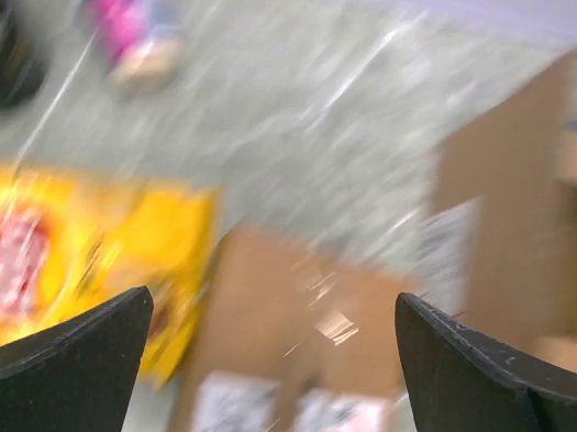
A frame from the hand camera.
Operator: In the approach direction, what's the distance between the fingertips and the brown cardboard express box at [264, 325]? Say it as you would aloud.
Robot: Six centimetres.
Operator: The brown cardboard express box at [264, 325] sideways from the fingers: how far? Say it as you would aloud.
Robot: Left one centimetre.
